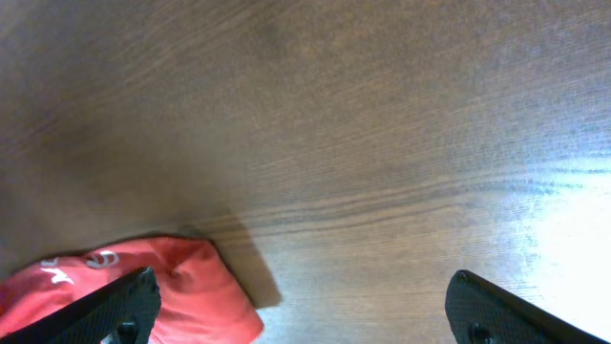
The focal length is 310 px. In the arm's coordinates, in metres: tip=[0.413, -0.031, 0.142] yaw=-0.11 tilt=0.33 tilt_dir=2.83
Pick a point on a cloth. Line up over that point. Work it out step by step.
Cloth: pixel (208, 313)
Going straight down, the gripper lands at: (370, 149)
Gap right in the picture ≈ -0.132 m
Gap up in the picture ≈ -0.163 m
Picture right, in the arm's axes = (cos(yaw), sin(yaw)) = (cos(-0.11), sin(-0.11)) = (0.994, -0.110)
Picture up, in the arm's axes = (-sin(yaw), cos(yaw)) = (0.110, 0.994)
Move = gap right × picture right + gap up × picture up = -0.132 × (0.994, -0.110) + (-0.163) × (0.110, 0.994) = (-0.149, -0.148) m
Target = tip + move = (0.413, -0.031) + (-0.149, -0.148) = (0.264, -0.179) m
Distance to move = √((-0.149)² + (-0.148)²) = 0.210 m
Lined up before moving (within 0.02 m)? 0.210 ≥ 0.02, so no
